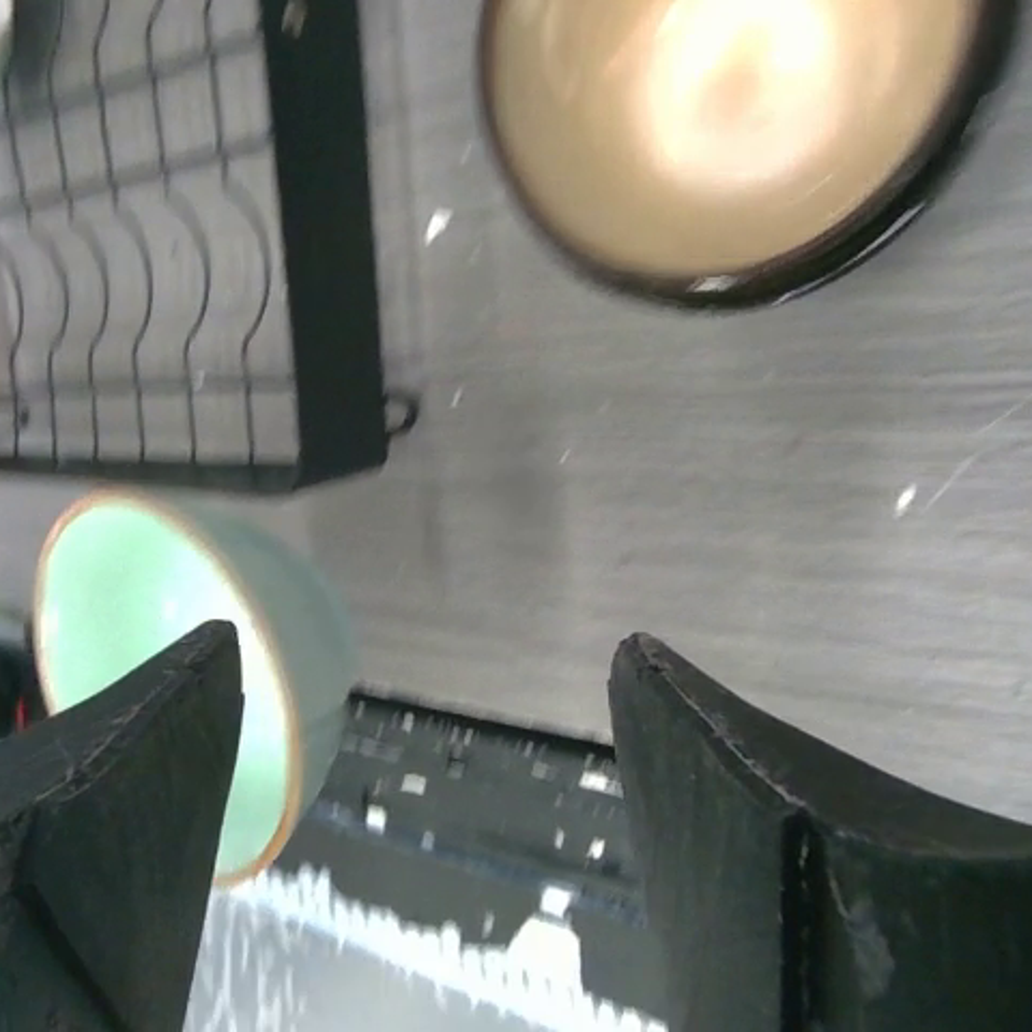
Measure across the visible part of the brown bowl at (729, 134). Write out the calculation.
True size ≈ 10.1 cm
Opposite edges: (497, 153), (957, 153)
Size in pixels = 957 - 497 = 460 px
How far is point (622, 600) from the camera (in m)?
0.330
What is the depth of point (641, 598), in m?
0.326
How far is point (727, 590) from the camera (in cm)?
30.7
